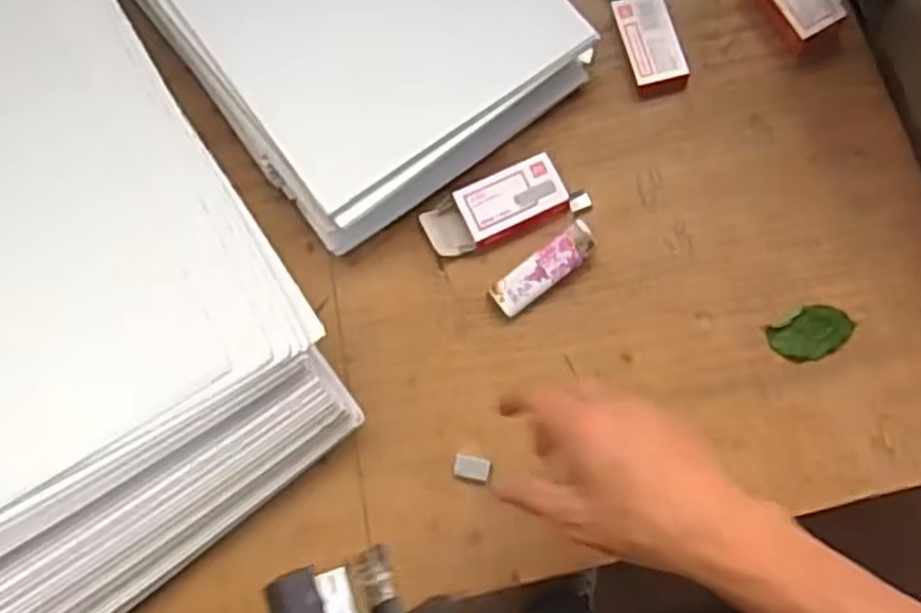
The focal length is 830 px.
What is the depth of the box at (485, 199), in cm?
54.2
